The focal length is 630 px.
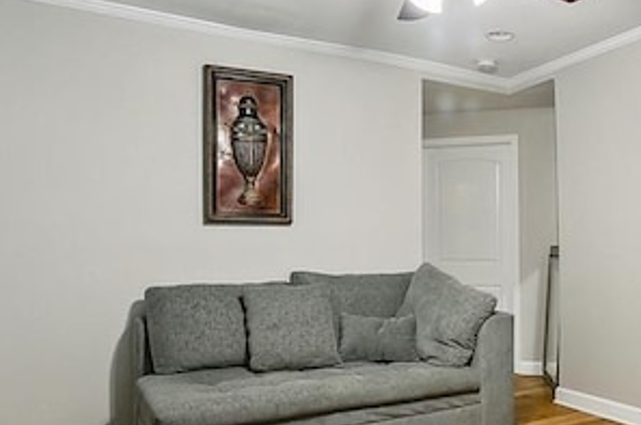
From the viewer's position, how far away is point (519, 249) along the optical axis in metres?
5.40

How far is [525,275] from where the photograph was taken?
5366mm

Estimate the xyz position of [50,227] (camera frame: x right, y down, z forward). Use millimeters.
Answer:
(-1410, 103, 3864)

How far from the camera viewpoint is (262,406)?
296cm

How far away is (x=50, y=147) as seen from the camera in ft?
12.8

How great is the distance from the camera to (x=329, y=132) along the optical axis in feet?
14.6

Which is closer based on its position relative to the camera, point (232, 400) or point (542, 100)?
point (232, 400)

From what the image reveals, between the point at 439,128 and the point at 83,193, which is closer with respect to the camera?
the point at 83,193

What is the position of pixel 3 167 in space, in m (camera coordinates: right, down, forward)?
(-1.60, -0.22, 3.81)

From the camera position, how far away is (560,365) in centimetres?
425

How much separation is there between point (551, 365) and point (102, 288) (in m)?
3.53

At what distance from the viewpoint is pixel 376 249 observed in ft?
14.8

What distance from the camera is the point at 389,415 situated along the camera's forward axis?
10.4 feet

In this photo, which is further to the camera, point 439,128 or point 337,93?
point 439,128

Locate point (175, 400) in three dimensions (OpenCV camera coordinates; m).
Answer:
(-0.61, 0.85, 2.97)

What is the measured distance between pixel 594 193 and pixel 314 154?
1.93 m

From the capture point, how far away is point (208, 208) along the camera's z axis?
13.6 ft

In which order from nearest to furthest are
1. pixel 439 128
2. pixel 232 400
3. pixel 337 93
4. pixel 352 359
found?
pixel 232 400, pixel 352 359, pixel 337 93, pixel 439 128

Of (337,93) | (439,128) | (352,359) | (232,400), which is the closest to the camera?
(232,400)

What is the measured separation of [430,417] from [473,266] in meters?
2.58

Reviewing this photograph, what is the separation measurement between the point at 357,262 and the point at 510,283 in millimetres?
1747

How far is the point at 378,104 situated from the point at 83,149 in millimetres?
1877

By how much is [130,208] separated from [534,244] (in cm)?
325
